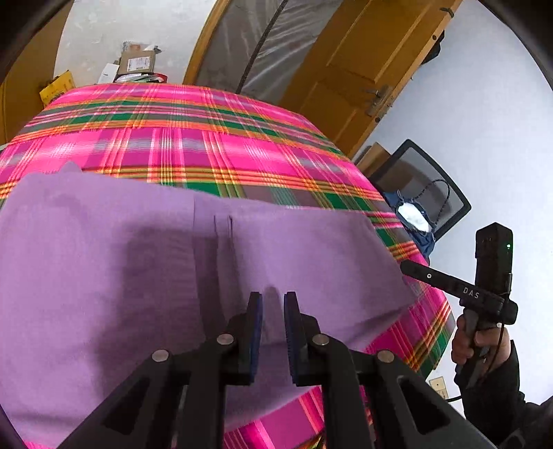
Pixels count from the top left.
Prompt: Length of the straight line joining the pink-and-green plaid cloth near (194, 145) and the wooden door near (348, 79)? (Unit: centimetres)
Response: Estimated: 109.2 centimetres.

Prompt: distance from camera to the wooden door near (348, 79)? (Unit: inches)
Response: 33.3 inches.

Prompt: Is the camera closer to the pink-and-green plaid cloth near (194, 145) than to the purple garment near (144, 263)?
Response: No

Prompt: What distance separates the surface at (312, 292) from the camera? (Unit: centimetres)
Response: 16.8 centimetres.

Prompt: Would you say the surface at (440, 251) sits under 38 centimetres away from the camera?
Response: No

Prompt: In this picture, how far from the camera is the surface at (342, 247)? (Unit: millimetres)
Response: It's about 215 millimetres away.

